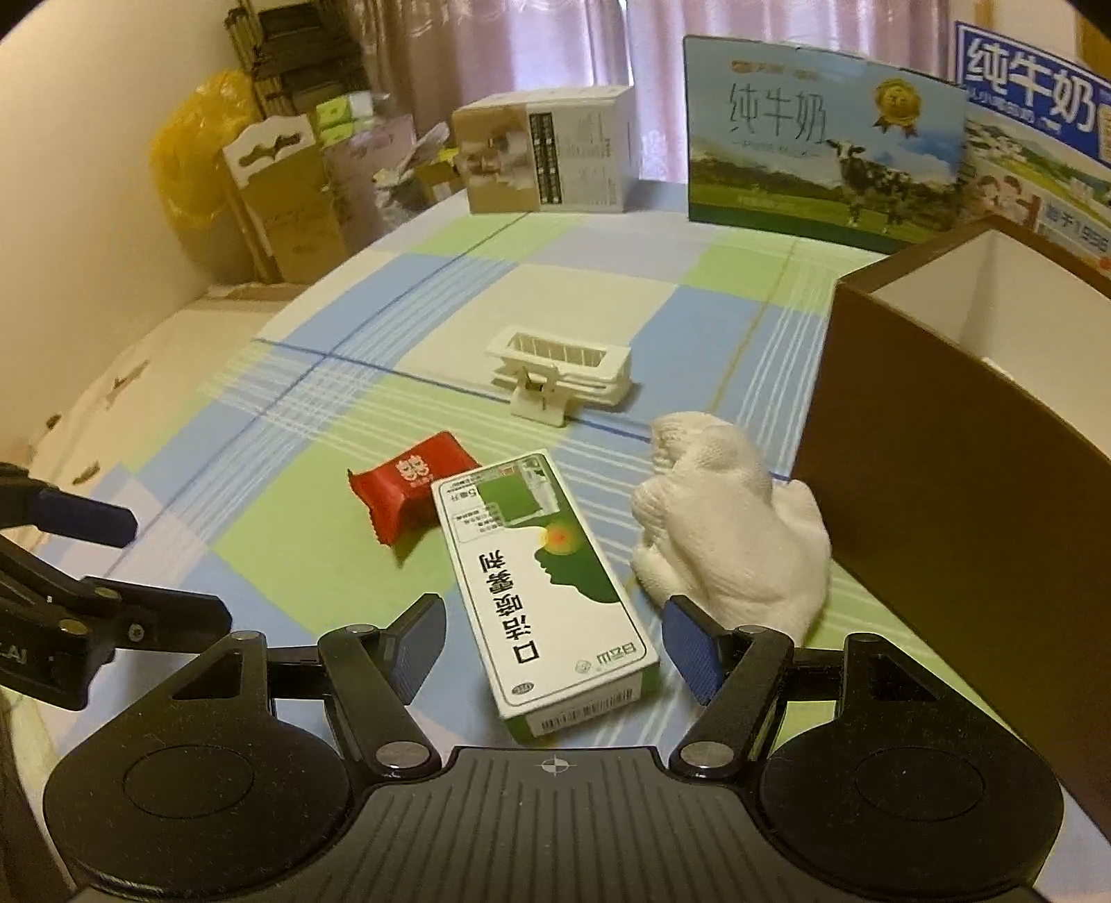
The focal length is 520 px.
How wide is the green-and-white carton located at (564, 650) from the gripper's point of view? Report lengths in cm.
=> roughly 5.3 cm
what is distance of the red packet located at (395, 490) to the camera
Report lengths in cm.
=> roughly 23.2 cm
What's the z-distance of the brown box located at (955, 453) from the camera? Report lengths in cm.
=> roughly 12.9 cm
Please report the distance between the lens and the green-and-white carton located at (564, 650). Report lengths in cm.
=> roughly 16.4 cm
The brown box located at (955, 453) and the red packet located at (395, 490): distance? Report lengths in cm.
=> roughly 22.6 cm
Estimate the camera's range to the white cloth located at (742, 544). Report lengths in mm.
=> roughly 165 mm
